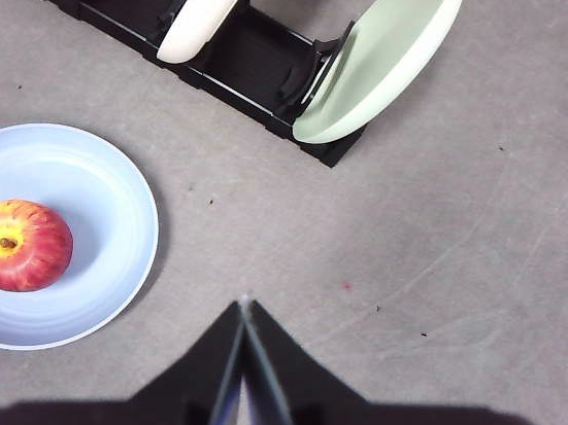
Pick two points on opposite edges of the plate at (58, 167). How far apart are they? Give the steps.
Physical size ≈ 20.7 cm
Opposite edges: (32, 124), (32, 349)
Apparent size = 349 - 124 = 225 px
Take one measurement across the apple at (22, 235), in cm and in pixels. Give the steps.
Physical size ≈ 7.0 cm
Opposite edges: (12, 290), (29, 201)
Apparent size = √((29 - 12)² + (290 - 201)²) = 91 px
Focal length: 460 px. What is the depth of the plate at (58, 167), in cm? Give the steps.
Distance = focal length · physical size / apparent size = 460 · 20.7 / 225 = 42.3 cm
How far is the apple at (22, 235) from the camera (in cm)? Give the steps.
Distance = focal length · physical size / apparent size = 460 · 7.0 / 91 = 35.4 cm
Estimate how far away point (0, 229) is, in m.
0.35
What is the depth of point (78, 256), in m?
0.42
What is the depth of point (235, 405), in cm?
11.0
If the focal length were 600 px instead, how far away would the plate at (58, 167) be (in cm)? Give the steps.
Distance = focal length · physical size / apparent size = 600 · 20.7 / 225 = 55.2 cm
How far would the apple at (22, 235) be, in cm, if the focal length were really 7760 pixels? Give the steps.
Distance = focal length · physical size / apparent size = 7760 · 7.0 / 91 = 596.9 cm
